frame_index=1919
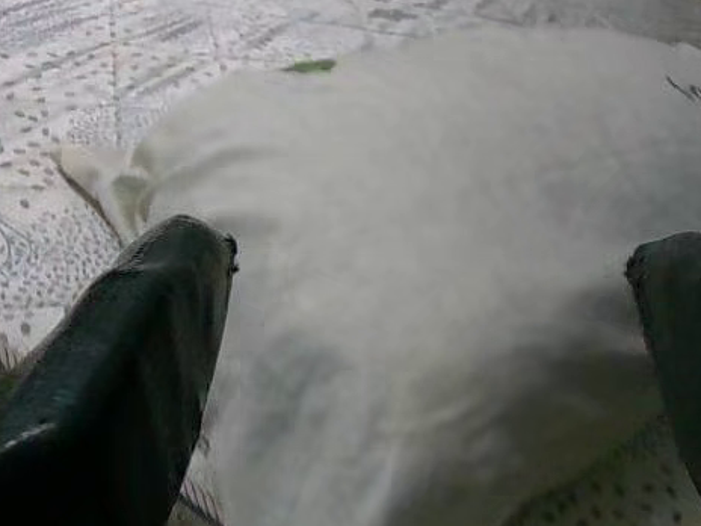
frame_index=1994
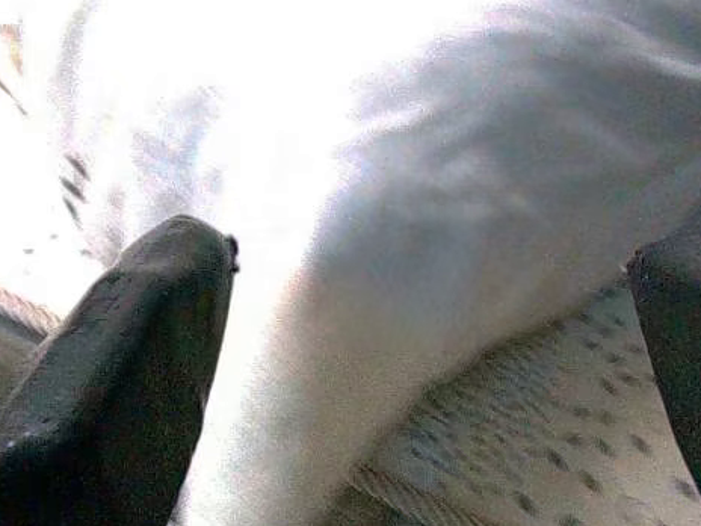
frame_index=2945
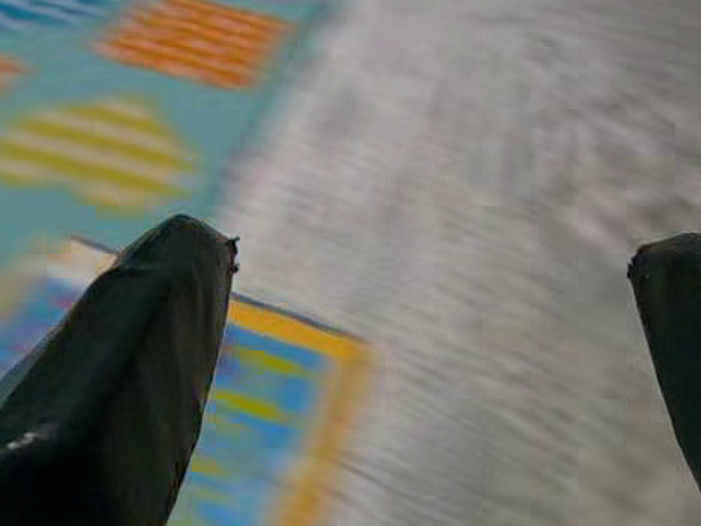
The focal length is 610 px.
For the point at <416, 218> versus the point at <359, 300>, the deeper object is the point at <416, 218>.
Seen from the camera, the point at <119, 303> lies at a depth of 7.2 cm.
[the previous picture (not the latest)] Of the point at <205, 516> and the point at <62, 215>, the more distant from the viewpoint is the point at <62, 215>.
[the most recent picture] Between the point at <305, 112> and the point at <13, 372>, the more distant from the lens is the point at <305, 112>.
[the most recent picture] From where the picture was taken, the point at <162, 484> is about 7.7 cm away.
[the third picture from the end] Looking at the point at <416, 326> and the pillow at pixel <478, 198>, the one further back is the pillow at pixel <478, 198>.
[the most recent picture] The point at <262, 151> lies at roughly 41.6 cm from the camera.
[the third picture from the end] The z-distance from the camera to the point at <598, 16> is 95.4 cm.
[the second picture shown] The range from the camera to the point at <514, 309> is 19.7 cm.
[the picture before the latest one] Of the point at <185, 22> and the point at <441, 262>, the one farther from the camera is the point at <185, 22>.
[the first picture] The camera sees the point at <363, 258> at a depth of 27.3 cm.
